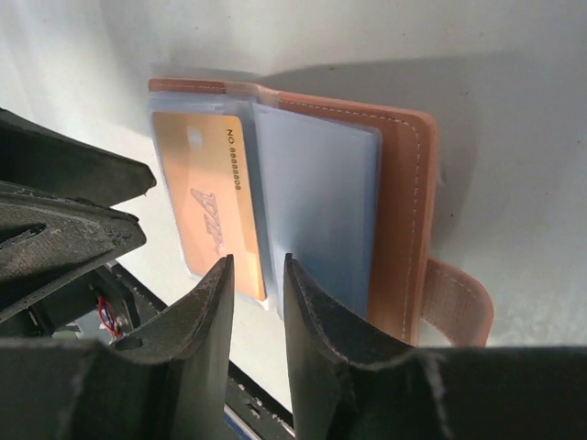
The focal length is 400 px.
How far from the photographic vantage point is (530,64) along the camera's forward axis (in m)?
0.091

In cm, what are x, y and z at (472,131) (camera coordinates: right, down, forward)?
(4.6, -2.3, 10.5)

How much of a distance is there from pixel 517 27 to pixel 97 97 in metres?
0.254

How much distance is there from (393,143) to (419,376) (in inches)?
3.30

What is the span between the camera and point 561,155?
9.4cm

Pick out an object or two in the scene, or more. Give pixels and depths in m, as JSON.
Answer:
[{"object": "pale blue-grey page", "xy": [318, 202], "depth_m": 0.130}]

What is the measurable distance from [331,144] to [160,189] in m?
0.164

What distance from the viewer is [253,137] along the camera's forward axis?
0.478ft

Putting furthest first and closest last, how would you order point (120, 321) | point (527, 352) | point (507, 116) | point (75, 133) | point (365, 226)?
point (120, 321) > point (75, 133) > point (365, 226) > point (507, 116) > point (527, 352)

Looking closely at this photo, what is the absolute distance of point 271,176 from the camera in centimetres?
14.5

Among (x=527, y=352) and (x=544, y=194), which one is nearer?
(x=527, y=352)

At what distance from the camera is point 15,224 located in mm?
131

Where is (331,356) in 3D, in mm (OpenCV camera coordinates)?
(6, 22, 63)

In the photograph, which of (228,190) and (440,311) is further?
(228,190)

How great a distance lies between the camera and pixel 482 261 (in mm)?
117

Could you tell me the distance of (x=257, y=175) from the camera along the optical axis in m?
0.152

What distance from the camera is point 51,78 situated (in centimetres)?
31.3

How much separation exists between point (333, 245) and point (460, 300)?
4.1 cm
